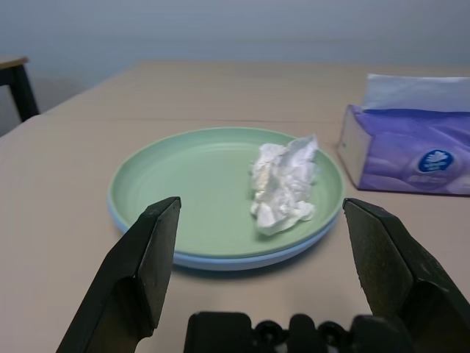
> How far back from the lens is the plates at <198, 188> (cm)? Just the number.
26
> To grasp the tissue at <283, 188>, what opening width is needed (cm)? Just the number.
5
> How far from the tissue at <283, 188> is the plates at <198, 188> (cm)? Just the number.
9
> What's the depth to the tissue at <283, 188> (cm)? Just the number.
20
